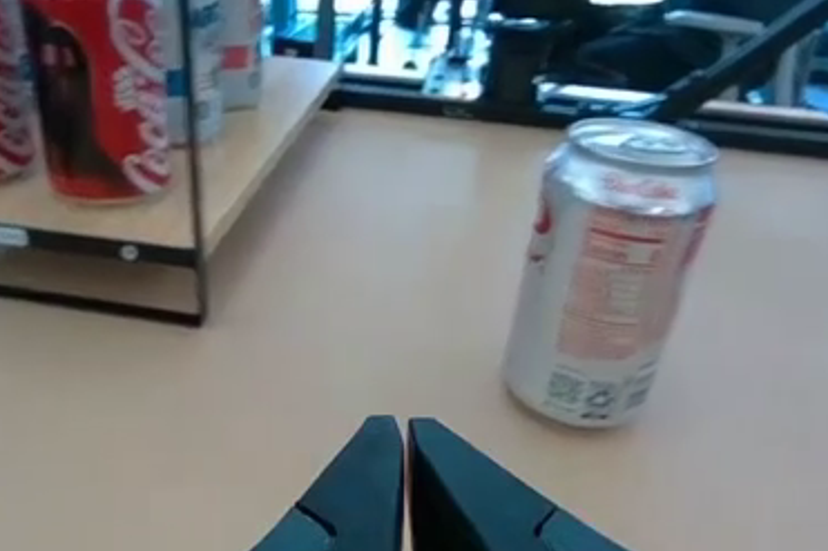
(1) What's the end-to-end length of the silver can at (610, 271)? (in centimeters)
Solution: It comes to about 13.1 centimeters.
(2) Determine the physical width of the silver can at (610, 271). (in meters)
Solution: It measures about 0.062 meters.
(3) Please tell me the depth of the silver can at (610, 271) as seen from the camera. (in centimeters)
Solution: Around 27.6 centimeters.
